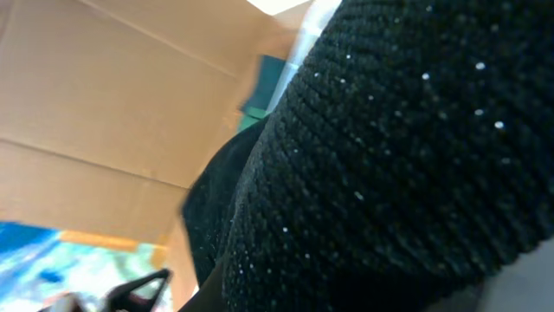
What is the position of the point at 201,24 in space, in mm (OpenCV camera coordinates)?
(-204, -362, 778)

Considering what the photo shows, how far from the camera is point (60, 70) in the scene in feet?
2.274

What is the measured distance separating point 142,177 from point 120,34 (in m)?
0.396

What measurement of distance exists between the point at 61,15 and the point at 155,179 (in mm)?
474

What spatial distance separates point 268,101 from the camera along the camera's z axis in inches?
20.74

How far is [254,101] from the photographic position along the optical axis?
22.36 inches

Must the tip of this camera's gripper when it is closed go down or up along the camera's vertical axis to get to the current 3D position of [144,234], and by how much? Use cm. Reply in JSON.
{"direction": "down", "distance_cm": 21.8}

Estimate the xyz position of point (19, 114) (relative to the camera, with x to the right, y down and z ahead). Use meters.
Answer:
(-0.629, -0.099, 0.686)

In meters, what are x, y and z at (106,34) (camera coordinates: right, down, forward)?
(-0.427, -0.306, 0.706)

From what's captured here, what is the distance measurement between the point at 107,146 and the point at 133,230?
27.9cm

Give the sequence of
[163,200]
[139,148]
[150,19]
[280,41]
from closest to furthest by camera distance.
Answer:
1. [280,41]
2. [150,19]
3. [139,148]
4. [163,200]

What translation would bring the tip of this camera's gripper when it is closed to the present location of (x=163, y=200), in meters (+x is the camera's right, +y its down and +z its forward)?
(-0.349, 0.109, 0.784)

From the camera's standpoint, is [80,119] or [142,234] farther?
[142,234]

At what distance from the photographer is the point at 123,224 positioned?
85.5 centimetres

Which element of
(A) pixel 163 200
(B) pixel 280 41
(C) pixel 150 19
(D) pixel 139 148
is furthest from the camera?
(A) pixel 163 200

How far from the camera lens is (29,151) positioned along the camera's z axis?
715 millimetres

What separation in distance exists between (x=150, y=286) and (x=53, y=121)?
0.580 metres

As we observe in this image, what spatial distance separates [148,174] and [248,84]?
1.333 ft

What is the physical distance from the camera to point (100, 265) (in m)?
0.864

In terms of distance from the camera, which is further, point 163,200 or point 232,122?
point 163,200

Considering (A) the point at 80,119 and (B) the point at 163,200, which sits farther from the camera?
(B) the point at 163,200

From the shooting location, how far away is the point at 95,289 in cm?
87.2

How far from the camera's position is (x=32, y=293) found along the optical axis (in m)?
0.806

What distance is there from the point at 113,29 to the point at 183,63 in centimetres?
18.3

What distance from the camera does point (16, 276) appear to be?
2.564ft

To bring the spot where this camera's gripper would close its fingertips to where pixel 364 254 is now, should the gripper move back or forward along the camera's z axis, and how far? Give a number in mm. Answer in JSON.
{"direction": "back", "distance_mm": 32}

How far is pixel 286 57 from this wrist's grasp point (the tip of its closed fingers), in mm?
575
